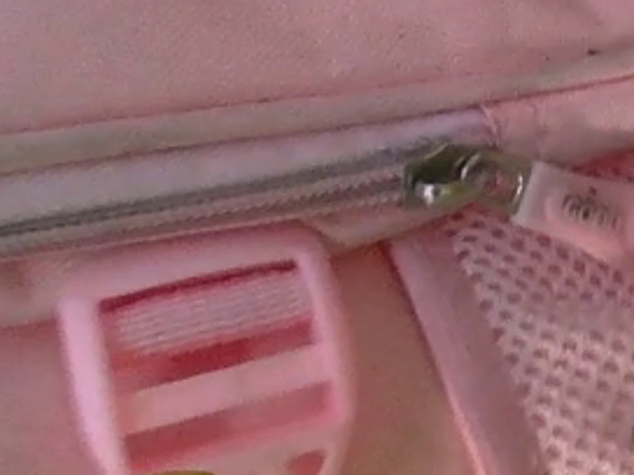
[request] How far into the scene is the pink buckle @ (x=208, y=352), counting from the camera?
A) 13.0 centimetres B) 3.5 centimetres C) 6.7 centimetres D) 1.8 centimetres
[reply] A
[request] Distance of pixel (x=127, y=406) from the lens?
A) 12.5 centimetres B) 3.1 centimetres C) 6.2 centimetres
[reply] A
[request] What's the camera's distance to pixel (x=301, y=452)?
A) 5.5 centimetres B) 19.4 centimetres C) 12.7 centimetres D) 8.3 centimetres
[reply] C
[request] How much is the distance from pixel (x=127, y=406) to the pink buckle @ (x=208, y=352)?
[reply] 1.2 centimetres
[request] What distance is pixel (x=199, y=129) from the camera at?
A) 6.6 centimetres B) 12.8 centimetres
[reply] B
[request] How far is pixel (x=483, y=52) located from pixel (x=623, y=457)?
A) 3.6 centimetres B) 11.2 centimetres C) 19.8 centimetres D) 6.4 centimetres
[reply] D
